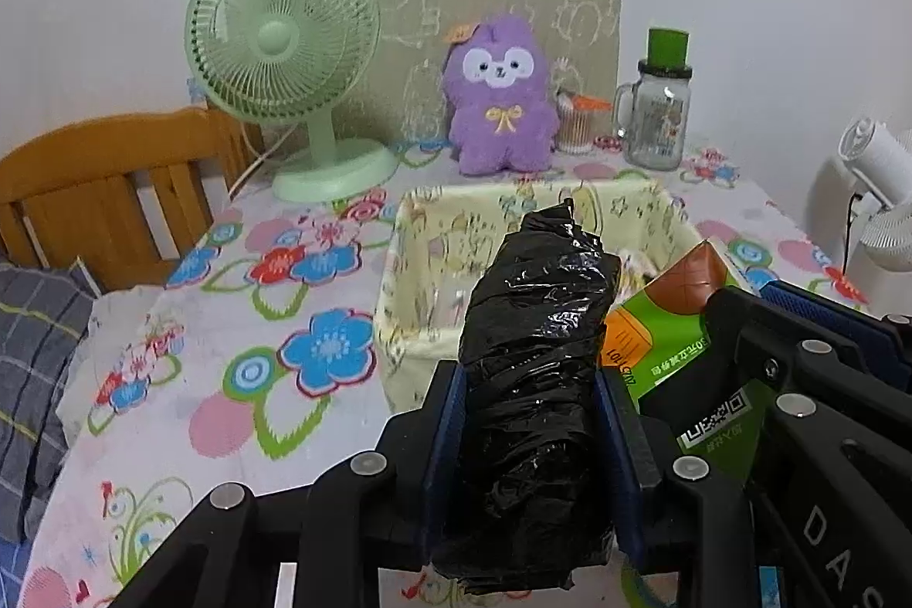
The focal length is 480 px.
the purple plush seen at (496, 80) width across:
12.6 centimeters
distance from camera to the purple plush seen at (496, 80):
57.2 centimeters
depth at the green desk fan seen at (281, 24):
38.2 centimeters
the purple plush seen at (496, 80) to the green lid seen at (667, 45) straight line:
22.2 centimeters
